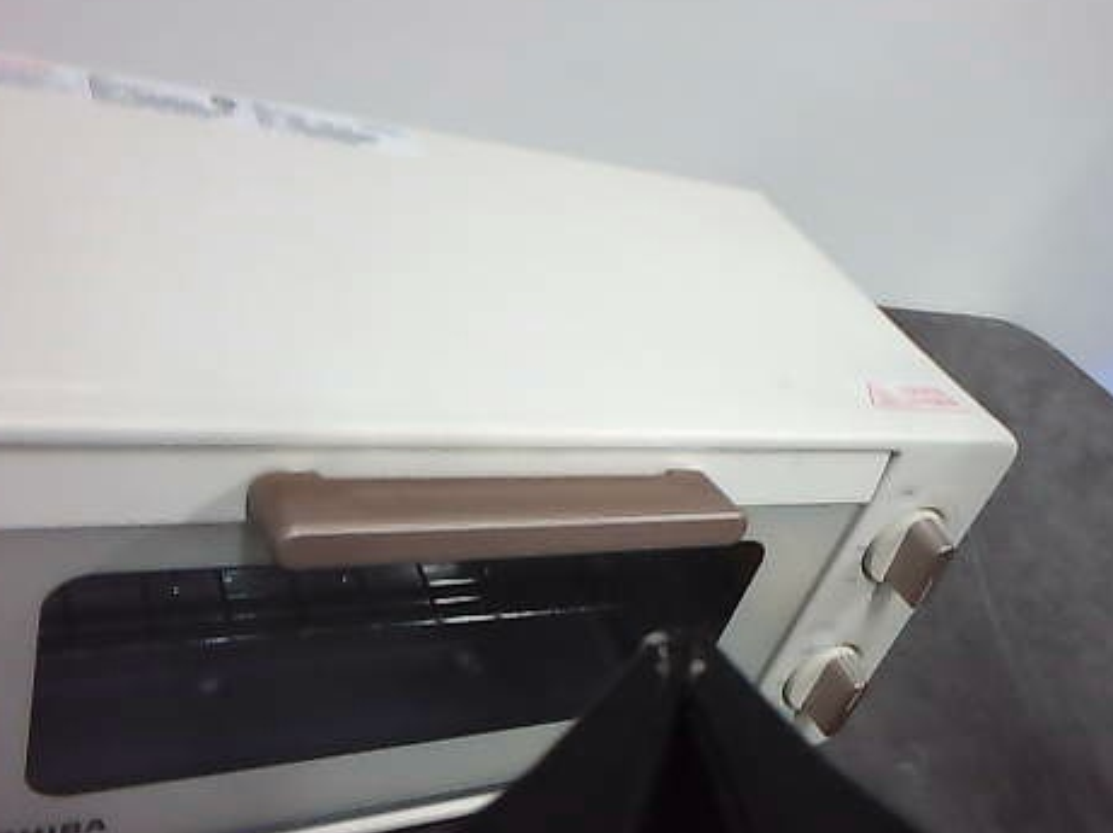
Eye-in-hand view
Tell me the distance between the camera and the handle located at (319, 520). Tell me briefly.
About 0.249 m from the camera.
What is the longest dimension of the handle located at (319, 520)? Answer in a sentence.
It's about 0.132 m long.
